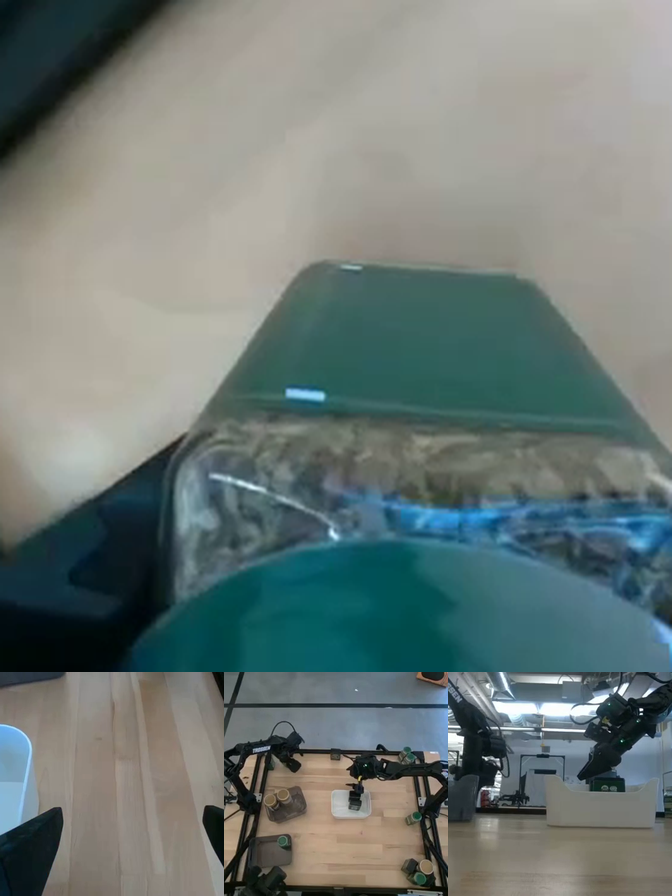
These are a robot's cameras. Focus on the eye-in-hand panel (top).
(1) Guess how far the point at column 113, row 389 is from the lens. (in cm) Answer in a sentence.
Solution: Looking through the camera, the point at column 113, row 389 is about 16.3 centimeters away.
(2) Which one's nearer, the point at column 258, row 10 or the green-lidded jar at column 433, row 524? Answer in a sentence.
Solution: Between the point at column 258, row 10 and the green-lidded jar at column 433, row 524, the one closer to the camera is the green-lidded jar at column 433, row 524.
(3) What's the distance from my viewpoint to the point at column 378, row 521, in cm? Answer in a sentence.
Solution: In this image, the depth of the point at column 378, row 521 is roughly 6.5 centimeters.
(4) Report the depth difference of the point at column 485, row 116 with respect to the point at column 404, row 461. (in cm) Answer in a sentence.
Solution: From the viewpoint, the point at column 485, row 116 is farther than the point at column 404, row 461 by approximately 6.5 centimeters.
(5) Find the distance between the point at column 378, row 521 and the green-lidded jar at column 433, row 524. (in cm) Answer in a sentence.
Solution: The actual distance between the point at column 378, row 521 and the green-lidded jar at column 433, row 524 is close to 0.5 centimeters.
